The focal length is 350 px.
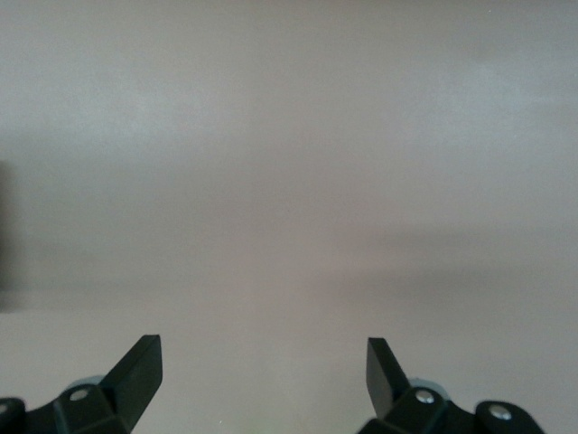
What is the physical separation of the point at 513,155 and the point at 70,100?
706 millimetres

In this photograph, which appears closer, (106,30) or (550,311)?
(106,30)

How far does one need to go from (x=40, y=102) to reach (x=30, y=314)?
1.146 feet

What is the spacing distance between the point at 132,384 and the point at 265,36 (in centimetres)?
52.3

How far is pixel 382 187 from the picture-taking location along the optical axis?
1.859ft

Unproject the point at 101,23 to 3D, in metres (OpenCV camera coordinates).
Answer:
(-0.283, -0.292, 0.517)

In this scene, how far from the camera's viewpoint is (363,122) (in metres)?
0.55

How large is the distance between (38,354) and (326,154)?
1.966 feet

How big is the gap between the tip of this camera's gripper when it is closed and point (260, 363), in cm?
48.9

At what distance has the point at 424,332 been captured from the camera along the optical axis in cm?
60.9

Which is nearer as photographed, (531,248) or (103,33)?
(103,33)

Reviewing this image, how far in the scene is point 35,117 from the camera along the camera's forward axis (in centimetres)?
53.6

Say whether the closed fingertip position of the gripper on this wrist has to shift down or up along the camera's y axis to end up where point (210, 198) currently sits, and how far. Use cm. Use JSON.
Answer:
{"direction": "up", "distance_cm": 9.2}

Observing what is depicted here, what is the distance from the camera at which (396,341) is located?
0.61m

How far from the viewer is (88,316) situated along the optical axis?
0.59 meters

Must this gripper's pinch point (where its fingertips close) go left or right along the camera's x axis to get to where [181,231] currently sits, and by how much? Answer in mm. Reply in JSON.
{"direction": "left", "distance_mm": 169}

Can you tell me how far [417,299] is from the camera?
599mm

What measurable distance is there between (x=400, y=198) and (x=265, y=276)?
0.840ft

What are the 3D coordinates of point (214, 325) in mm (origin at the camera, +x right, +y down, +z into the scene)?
(-132, 183, 598)

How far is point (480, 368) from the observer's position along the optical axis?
0.62 meters

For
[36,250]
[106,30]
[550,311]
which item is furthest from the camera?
[550,311]

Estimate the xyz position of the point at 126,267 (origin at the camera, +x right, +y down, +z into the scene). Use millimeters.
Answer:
(-273, 81, 578)

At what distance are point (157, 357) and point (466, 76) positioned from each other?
586 millimetres

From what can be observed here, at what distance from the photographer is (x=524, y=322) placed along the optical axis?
61.0 centimetres

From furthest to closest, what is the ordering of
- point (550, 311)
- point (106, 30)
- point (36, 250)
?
point (550, 311) > point (36, 250) > point (106, 30)

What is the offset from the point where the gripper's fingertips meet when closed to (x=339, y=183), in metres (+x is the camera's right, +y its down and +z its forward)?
(0.088, -0.117, 0.400)

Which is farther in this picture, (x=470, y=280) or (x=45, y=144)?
(x=470, y=280)
